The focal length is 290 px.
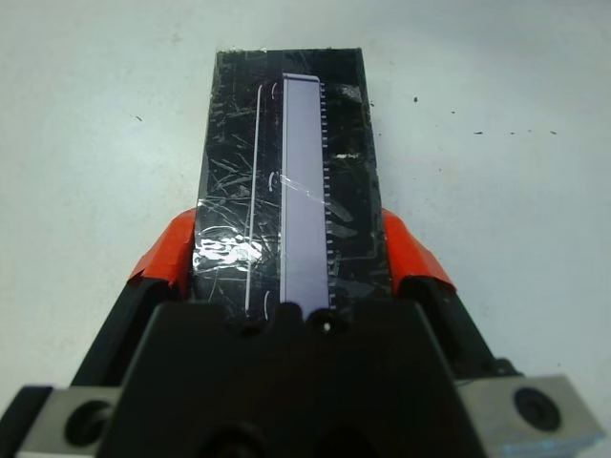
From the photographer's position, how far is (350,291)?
0.094m

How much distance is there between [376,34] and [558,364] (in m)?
0.181

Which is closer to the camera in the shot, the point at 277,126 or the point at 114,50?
the point at 277,126

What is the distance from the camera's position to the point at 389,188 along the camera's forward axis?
0.134m

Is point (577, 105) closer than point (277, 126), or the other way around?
point (277, 126)

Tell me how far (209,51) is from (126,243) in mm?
107

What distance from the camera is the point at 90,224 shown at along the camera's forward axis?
12.6 cm

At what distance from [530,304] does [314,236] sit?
4.11 inches

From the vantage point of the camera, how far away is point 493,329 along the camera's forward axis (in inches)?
4.80

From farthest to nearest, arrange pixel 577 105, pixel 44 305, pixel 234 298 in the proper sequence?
pixel 577 105, pixel 44 305, pixel 234 298

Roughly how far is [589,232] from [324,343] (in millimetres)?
159

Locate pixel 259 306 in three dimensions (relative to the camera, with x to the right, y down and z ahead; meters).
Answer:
(-0.009, 0.022, 0.092)

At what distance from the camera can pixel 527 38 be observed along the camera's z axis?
0.511ft

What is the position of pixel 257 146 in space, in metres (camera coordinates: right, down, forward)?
(-0.012, -0.036, 0.110)

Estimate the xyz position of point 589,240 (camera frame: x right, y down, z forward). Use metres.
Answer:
(0.142, 0.001, 0.131)

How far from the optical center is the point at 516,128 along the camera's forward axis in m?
0.143

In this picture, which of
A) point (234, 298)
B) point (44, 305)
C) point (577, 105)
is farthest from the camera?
point (577, 105)

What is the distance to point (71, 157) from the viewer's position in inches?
5.24

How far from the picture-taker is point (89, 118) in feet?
0.453

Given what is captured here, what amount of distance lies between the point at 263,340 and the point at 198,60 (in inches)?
5.96

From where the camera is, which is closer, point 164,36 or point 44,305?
point 44,305

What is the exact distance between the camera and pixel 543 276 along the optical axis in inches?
5.00

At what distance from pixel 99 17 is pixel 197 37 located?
0.055 m
